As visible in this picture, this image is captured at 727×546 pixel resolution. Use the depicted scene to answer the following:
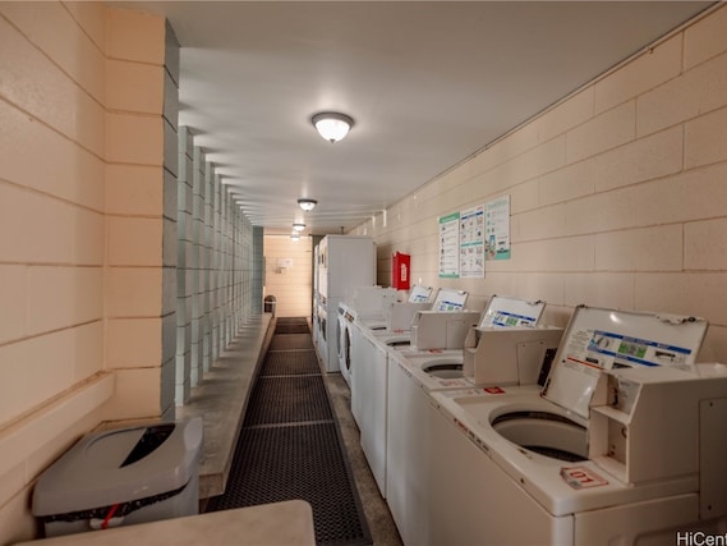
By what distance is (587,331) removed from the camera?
1.53m

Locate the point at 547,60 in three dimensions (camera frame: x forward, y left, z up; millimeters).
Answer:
(1594, -839, 964)

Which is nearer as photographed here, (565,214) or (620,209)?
(620,209)

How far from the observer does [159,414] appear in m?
1.48

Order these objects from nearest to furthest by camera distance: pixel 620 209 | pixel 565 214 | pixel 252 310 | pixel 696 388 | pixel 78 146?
pixel 696 388, pixel 78 146, pixel 620 209, pixel 565 214, pixel 252 310

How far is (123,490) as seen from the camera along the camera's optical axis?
1000 millimetres

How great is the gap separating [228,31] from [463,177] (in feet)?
6.99

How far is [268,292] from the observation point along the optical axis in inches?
419

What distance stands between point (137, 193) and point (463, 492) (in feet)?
5.47

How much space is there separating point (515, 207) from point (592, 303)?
2.77ft

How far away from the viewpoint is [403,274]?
4.34 m

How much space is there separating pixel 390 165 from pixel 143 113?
222 centimetres

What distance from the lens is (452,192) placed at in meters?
3.24

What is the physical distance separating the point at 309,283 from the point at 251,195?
20.3ft

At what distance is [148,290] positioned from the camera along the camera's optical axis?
1.47 metres

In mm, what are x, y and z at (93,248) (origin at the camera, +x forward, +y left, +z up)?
(1346, 993, 90)

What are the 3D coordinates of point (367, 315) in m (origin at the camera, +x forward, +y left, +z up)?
(3.92, -0.05, -0.46)

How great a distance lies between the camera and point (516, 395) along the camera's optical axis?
153 centimetres

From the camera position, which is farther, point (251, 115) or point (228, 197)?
point (228, 197)

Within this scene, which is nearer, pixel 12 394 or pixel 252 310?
pixel 12 394

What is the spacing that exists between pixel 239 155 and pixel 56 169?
2.15m

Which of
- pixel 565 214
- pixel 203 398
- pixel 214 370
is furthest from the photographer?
pixel 214 370

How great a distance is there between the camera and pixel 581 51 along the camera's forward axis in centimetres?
151
